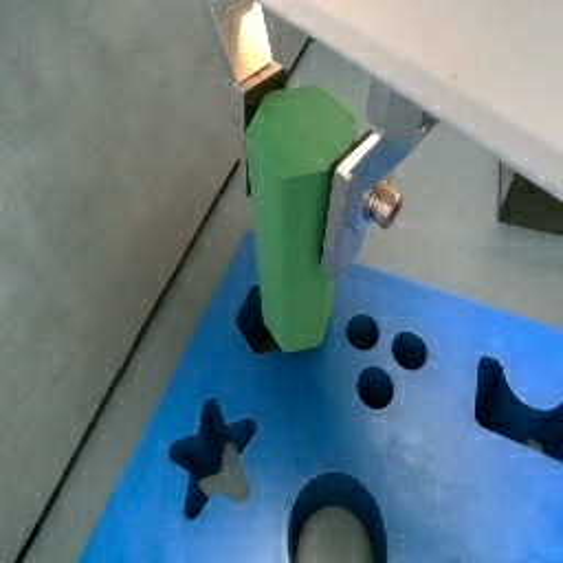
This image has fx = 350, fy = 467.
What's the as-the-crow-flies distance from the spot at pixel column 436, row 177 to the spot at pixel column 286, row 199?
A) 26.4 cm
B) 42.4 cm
A
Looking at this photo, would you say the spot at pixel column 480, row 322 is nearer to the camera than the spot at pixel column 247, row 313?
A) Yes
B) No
A
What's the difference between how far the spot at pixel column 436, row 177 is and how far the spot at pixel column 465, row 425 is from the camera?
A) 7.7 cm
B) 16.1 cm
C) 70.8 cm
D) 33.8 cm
B
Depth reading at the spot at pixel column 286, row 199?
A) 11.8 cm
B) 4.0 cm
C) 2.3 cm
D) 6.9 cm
A
